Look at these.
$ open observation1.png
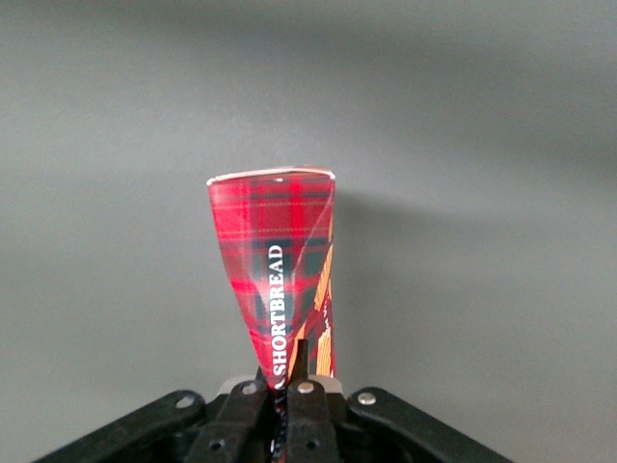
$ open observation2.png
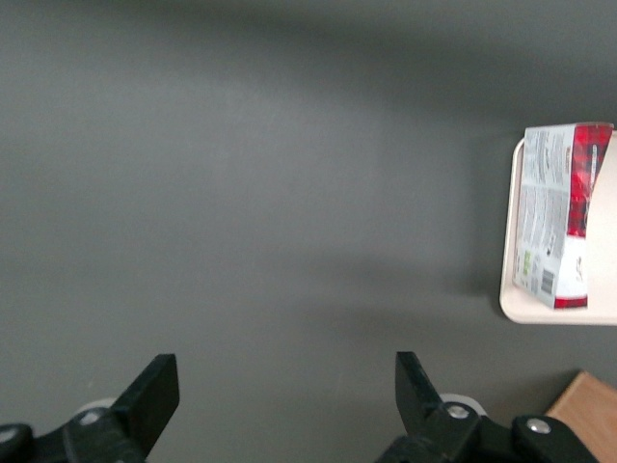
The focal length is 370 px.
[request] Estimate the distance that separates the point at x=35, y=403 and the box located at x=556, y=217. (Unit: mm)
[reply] 790 mm.
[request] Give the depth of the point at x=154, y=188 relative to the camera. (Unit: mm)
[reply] 525 mm.
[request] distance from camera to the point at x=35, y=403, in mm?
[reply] 584 mm.
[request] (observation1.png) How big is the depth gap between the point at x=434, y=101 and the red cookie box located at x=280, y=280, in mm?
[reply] 218 mm.
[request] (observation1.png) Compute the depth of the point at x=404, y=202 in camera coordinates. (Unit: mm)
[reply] 360 mm.
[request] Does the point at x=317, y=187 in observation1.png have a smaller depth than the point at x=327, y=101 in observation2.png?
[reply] Yes.
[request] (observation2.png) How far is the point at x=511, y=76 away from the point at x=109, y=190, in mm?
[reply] 570 mm.
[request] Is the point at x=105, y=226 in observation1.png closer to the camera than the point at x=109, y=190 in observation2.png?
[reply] Yes.
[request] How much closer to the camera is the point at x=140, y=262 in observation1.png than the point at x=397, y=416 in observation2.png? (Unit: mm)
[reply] 196 mm.
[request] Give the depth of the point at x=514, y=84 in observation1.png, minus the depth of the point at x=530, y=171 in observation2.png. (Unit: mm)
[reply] -146 mm.
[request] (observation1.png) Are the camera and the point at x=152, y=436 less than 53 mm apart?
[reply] No.
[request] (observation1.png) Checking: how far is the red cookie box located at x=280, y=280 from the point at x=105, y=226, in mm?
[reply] 311 mm.
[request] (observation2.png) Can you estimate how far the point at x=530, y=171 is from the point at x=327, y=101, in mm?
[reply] 281 mm.
